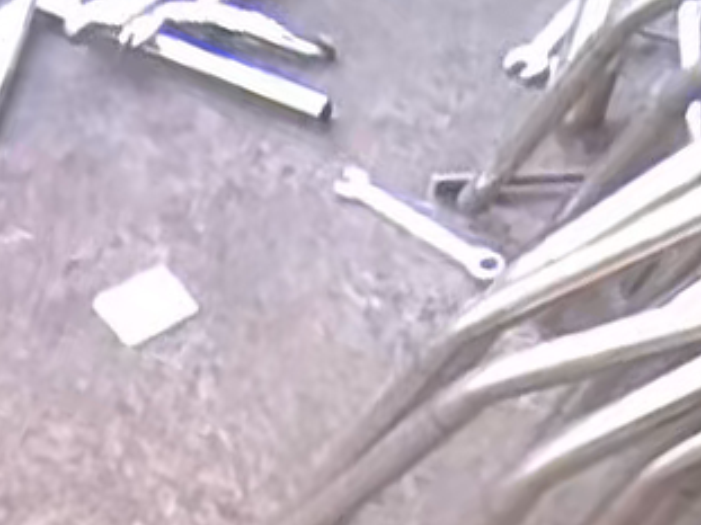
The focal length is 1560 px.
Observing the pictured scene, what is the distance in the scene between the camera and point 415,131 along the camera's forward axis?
4.126 feet

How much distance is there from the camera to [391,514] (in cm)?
98.7

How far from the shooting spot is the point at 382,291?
3.732 feet

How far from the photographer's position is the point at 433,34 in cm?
134.3

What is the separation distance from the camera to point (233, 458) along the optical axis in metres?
1.04

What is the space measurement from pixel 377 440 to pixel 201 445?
0.816 ft

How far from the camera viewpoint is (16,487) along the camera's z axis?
3.411 ft

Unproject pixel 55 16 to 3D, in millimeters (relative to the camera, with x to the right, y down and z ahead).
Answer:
(-258, -214, 1392)

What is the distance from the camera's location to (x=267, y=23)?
1362 mm

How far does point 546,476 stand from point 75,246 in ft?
1.98

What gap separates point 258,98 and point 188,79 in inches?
2.58

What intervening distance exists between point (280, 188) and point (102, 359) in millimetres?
208

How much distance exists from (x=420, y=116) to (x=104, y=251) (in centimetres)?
27.7

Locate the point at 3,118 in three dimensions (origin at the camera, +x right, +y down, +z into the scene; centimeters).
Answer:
(-29.0, -12.0, 132.9)

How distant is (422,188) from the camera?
3.976 feet

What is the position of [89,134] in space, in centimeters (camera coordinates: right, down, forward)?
(-21.5, -10.5, 130.3)

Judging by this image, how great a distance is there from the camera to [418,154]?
1242 millimetres
